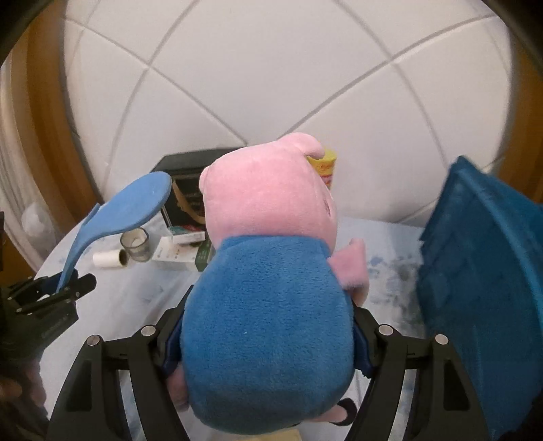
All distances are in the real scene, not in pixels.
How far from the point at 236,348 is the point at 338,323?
4.0 cm

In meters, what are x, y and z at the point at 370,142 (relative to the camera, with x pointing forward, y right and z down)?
(0.432, 0.253, -0.217)

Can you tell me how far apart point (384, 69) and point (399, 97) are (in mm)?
76

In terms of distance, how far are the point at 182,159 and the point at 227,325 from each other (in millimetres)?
467

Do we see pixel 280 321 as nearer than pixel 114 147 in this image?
Yes

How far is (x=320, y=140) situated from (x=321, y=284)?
1.511ft

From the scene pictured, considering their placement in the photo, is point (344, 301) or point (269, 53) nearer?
point (344, 301)

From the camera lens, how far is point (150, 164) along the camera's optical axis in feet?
1.921

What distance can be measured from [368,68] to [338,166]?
0.871 feet

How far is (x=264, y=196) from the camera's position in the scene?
101 millimetres

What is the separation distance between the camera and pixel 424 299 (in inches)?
11.85

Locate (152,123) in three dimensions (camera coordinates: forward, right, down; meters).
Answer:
(0.486, -0.330, -0.313)

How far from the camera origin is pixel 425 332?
28.7cm

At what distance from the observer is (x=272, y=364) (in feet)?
0.202

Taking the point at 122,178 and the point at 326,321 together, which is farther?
the point at 122,178

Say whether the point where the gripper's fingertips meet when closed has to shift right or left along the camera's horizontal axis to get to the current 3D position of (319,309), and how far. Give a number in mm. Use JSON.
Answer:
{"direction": "right", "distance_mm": 19}

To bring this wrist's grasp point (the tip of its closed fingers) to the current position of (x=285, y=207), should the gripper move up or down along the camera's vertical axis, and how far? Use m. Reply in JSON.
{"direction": "up", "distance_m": 0.048}

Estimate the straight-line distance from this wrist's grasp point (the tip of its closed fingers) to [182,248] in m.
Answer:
0.363

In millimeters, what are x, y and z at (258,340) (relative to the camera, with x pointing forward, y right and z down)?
(66, -3, 38)

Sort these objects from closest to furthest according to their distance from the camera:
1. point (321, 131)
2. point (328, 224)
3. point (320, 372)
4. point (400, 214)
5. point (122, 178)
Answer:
point (320, 372)
point (328, 224)
point (321, 131)
point (400, 214)
point (122, 178)

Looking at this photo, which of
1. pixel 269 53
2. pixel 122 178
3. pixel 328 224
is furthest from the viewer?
pixel 122 178

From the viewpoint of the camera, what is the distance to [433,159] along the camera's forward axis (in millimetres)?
404

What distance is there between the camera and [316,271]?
8.7cm

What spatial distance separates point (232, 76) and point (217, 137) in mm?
171

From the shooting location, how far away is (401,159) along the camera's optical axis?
43.7 cm

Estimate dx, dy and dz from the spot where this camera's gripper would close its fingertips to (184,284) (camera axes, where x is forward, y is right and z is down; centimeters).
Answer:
(28.5, -17.7, 7.6)

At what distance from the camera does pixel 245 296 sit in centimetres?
7.6
